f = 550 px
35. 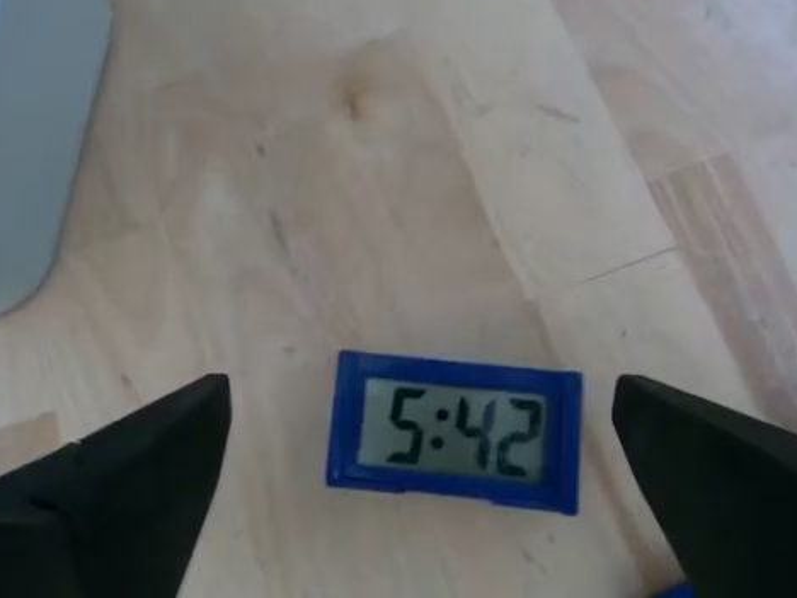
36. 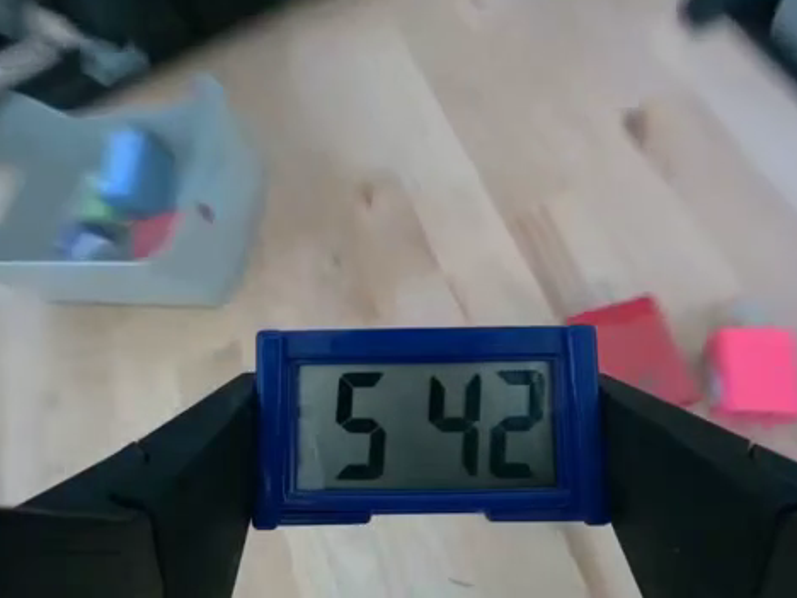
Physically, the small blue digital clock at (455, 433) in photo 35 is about 6.2 cm in length.
